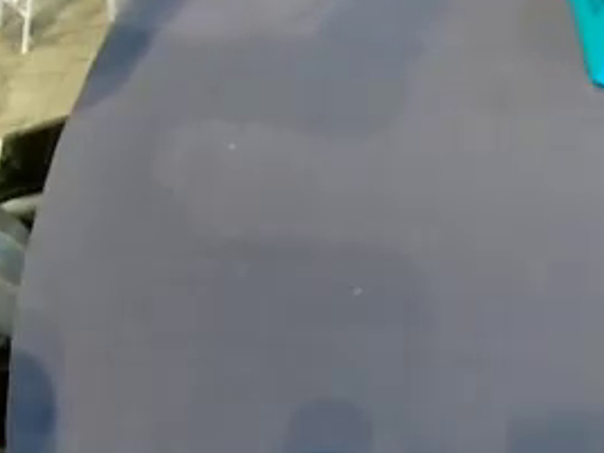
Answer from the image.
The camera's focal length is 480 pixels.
**does pixel (528, 361) sit closer to the lens than pixel (456, 70) does
A: Yes
B: No**
A

**Pixel (309, 149) is it farther from camera than pixel (131, 366)?
A: Yes
B: No**
A

**So how far away from us is pixel (260, 113) in this picture?
A: 1932mm
B: 3775mm
C: 989mm
D: 506mm**
D

**What depth does the camera see pixel (131, 102) at?
A: 307mm
B: 531mm**
B

**How far is pixel (309, 149) from pixel (172, 93)?
A: 98mm
B: 187mm
C: 51mm**
B

